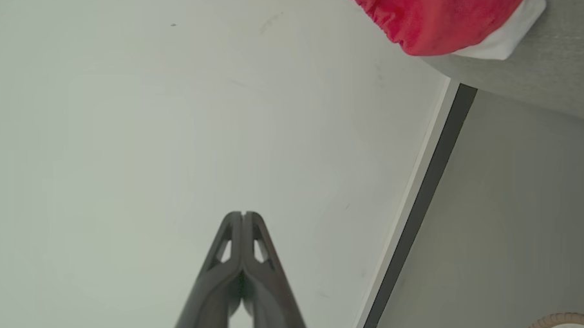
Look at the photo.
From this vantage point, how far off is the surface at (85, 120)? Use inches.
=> approximately 22.3 inches
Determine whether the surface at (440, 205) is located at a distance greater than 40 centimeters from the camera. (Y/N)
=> Y
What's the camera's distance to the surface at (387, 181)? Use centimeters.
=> approximately 73.2 centimeters
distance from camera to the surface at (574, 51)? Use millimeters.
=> approximately 193 millimeters
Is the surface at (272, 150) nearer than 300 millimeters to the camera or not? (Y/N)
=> N
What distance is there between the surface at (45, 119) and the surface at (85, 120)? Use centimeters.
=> approximately 7.7 centimeters
